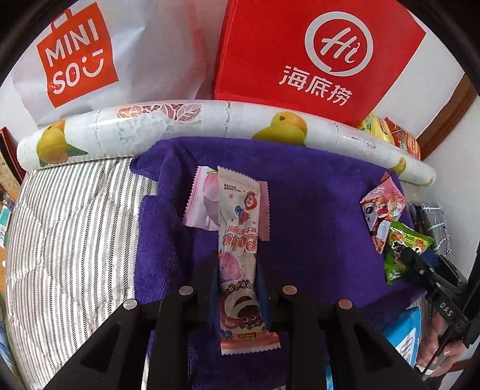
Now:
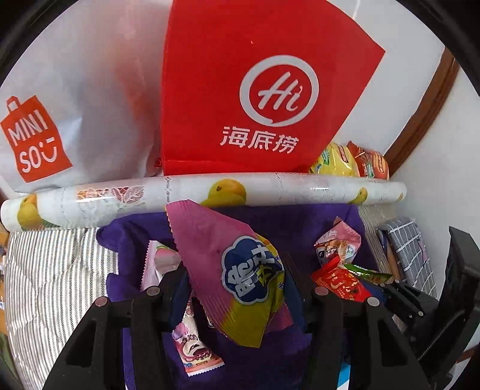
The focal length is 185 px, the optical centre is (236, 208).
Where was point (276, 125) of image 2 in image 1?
[334, 74]
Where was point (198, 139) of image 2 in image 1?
[258, 73]
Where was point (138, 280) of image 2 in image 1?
[181, 210]
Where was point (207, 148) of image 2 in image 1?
[265, 85]
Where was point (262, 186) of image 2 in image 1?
[321, 126]
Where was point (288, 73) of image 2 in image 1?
[349, 28]
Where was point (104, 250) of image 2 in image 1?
[138, 179]
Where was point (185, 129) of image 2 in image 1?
[247, 61]
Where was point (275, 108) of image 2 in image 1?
[335, 57]
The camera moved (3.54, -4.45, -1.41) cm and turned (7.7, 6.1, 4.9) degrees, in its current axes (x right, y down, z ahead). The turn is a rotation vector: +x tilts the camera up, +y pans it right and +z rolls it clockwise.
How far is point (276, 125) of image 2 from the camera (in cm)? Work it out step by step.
Same point in image 1: (334, 74)
Lens distortion: too large to triangulate
Depth: about 18.5 cm
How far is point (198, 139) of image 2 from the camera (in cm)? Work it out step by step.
Same point in image 1: (258, 73)
Lens distortion: too large to triangulate
Depth: about 18.4 cm
